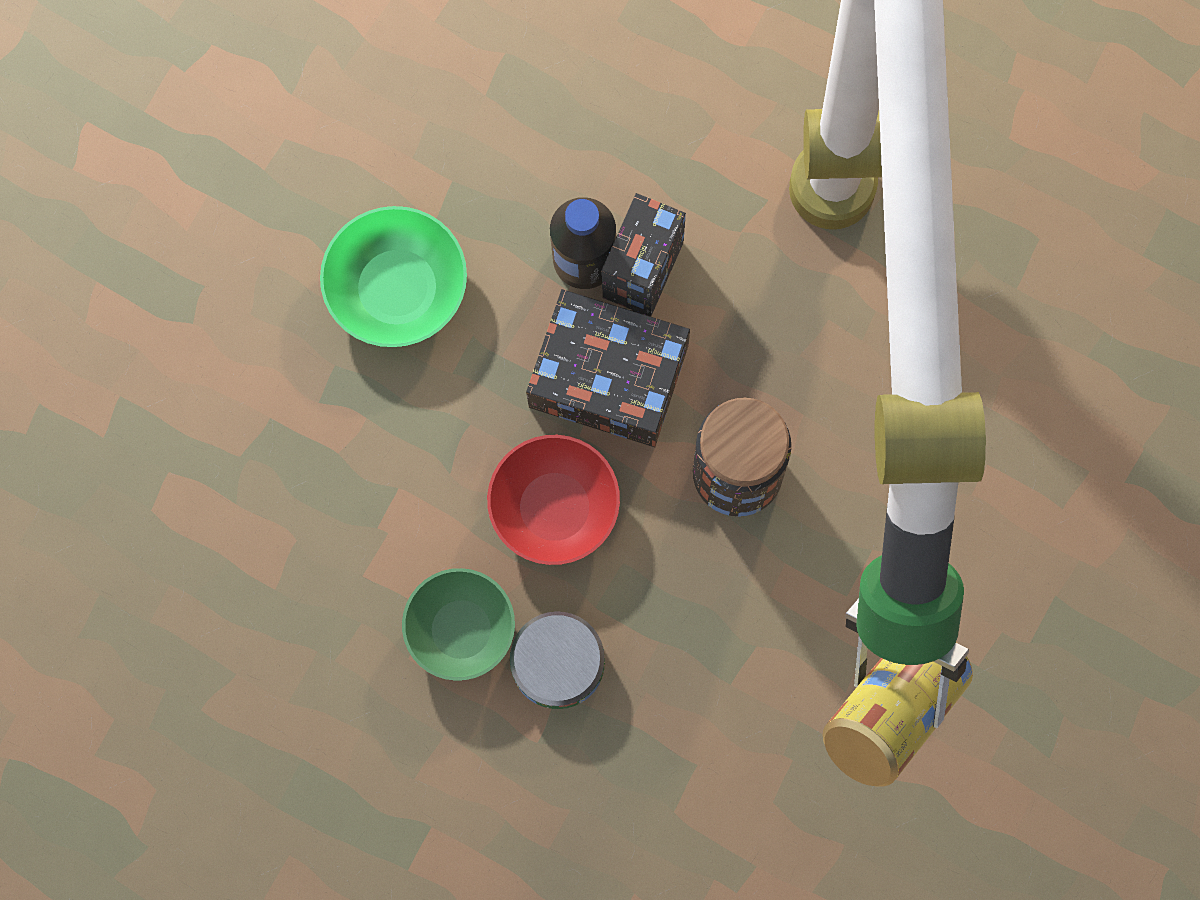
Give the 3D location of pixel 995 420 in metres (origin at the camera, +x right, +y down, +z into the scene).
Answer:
(0.367, -0.027, 2.119)

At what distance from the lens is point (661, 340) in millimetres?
2076

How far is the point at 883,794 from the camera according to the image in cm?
204.5

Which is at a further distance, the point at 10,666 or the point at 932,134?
the point at 10,666

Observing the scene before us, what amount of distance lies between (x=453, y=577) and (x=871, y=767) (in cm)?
50.2

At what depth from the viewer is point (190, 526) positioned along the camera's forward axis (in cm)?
210.6

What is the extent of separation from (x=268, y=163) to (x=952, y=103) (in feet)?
2.159

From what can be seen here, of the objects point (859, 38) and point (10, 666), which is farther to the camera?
point (10, 666)

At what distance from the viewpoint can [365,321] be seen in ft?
7.008

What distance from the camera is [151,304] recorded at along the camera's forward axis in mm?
2154

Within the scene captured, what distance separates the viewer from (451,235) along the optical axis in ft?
6.970

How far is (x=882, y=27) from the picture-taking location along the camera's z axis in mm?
1578

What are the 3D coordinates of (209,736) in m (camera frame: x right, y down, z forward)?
(-0.353, 0.259, 2.064)

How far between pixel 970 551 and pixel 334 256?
650 millimetres

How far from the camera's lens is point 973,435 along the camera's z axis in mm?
1526

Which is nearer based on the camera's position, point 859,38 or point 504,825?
point 859,38

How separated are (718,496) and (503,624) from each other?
0.748 ft
